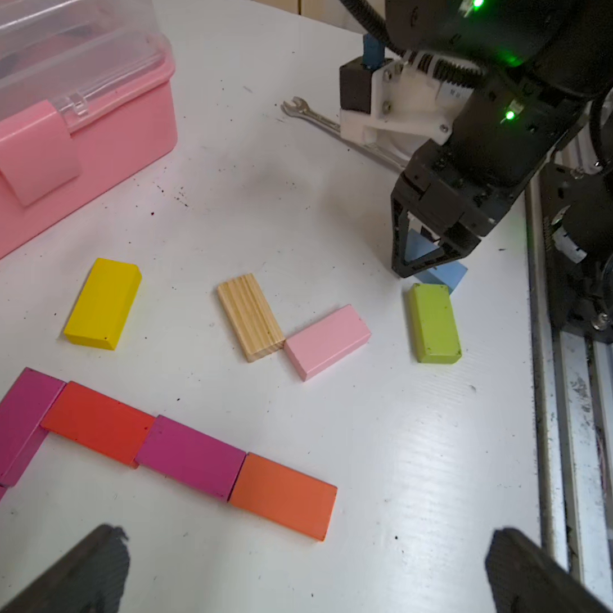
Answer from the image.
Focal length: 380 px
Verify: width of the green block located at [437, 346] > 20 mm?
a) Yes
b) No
a) Yes

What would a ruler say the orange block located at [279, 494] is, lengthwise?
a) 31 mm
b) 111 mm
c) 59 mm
c) 59 mm

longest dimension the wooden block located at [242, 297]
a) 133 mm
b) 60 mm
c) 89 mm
b) 60 mm

